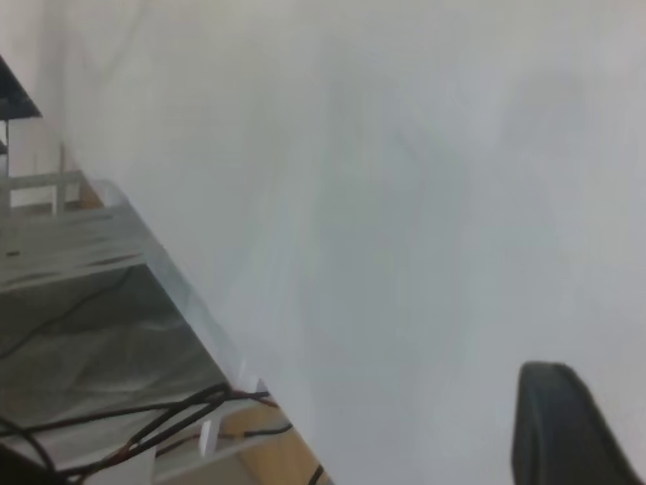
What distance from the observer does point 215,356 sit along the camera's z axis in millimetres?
1302

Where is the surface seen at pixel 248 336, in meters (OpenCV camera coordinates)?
(-0.036, 0.046, 0.366)

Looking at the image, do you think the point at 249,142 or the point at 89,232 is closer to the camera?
the point at 249,142

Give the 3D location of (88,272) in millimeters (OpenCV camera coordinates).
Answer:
(-418, 53, 1350)

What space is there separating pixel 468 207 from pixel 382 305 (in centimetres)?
6.0

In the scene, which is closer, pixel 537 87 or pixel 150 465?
pixel 537 87

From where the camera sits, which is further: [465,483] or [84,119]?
[84,119]

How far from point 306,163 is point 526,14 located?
118 millimetres

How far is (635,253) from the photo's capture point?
19.3 centimetres

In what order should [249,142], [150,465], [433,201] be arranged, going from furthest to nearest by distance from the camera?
1. [150,465]
2. [249,142]
3. [433,201]

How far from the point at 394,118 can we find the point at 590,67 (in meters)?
0.077

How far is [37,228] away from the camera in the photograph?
137.8cm

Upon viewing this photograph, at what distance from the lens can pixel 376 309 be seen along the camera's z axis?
0.283 meters

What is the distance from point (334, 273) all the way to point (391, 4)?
4.19 inches

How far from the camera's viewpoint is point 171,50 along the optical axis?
38.2 centimetres

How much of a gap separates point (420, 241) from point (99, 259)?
1185mm

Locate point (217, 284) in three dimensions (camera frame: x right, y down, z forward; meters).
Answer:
(-0.054, 0.022, 0.384)

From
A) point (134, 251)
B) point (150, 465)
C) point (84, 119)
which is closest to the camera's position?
point (84, 119)

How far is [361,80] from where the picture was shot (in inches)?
10.56

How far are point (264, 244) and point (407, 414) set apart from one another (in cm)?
10.5

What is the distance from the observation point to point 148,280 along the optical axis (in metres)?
1.415

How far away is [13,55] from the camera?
0.607 meters

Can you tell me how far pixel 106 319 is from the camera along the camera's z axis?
1.313 metres
